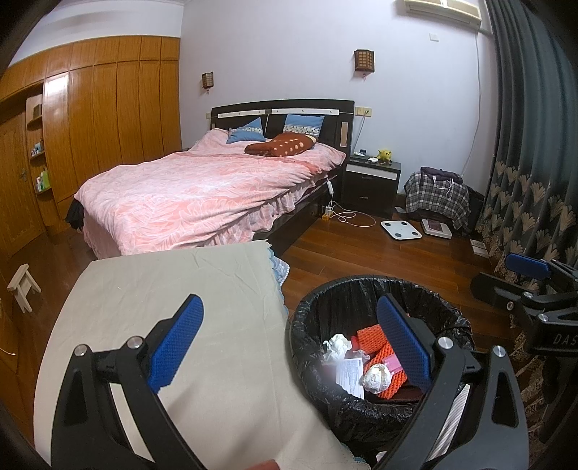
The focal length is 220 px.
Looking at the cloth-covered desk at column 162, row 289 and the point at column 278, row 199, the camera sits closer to the cloth-covered desk at column 162, row 289.
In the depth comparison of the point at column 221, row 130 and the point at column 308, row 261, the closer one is the point at column 308, row 261.
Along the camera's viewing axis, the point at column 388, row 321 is 10 cm out.
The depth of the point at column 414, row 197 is 174 cm.
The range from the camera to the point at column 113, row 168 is 145 cm.
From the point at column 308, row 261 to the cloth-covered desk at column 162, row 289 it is 101 cm.
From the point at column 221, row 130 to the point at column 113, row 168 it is 145 cm.
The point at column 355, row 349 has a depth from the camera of 42 cm.
